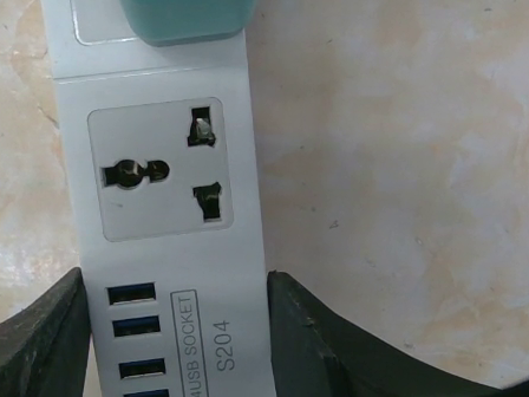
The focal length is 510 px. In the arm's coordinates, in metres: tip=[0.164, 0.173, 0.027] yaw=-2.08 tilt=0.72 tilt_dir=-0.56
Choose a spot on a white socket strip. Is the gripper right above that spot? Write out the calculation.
White socket strip: pixel (159, 197)
Going straight down, the gripper lands at: (186, 281)
Offset right in the picture ≈ -0.007 m
Offset up in the picture ≈ 0.027 m
Picture right, in the arm's axes = (cos(yaw), sin(yaw)) = (cos(-2.08), sin(-2.08)) = (-0.487, -0.873)
Picture up, in the arm's axes = (-sin(yaw), cos(yaw)) = (0.873, -0.487)
Move = offset right × picture right + offset up × picture up = -0.007 × (-0.487, -0.873) + 0.027 × (0.873, -0.487) = (0.027, -0.007) m
Goal = tip + move = (0.164, 0.173) + (0.027, -0.007) = (0.191, 0.166) m
Length of the move = √(0.027² + (-0.007)²) = 0.028 m
Lined up (within 0.02 m)? 0.028 ≥ 0.02, so no
